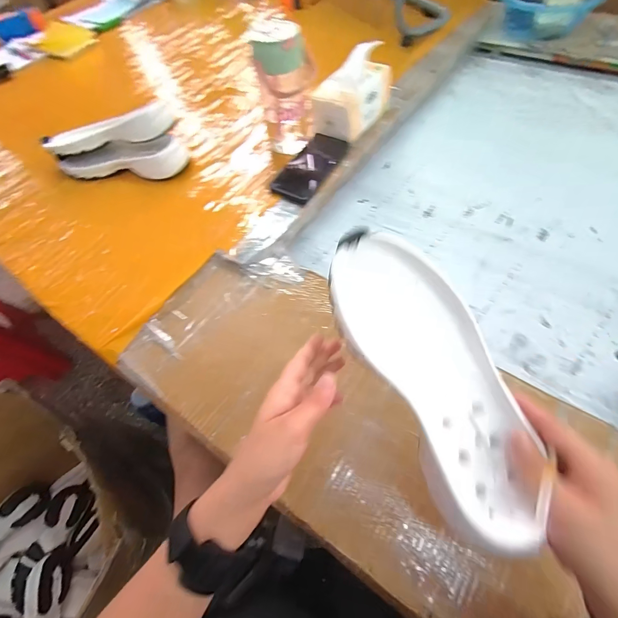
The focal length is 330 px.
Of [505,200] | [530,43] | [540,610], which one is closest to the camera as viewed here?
[540,610]

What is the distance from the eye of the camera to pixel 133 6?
1.14 m

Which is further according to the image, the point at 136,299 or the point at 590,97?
the point at 590,97

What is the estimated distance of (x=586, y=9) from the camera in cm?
81.2

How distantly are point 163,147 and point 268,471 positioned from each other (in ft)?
2.01

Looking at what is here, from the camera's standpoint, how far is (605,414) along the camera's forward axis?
0.39 metres

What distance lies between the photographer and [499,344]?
0.45m

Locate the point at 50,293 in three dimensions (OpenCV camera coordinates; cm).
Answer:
(-39.2, -2.4, 50.4)

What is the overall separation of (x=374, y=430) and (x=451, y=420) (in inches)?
4.98

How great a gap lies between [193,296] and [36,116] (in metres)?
0.99

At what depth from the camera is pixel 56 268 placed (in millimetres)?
532

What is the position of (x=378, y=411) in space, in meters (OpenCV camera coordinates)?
(0.080, 0.117, 0.381)

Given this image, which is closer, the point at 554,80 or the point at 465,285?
the point at 465,285

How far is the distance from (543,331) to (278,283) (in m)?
0.38

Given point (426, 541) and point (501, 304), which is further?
point (501, 304)

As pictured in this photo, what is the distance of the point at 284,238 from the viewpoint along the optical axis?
1.739 feet

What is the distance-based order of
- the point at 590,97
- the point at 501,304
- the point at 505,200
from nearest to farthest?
1. the point at 501,304
2. the point at 505,200
3. the point at 590,97

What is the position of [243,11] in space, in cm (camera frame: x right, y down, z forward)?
(-22.0, -99.6, 111.0)

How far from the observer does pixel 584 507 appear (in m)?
0.21

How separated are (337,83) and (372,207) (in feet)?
0.72

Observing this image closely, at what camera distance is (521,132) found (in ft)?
2.23

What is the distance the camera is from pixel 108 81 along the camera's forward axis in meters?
1.10

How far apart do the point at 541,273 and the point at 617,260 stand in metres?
0.13
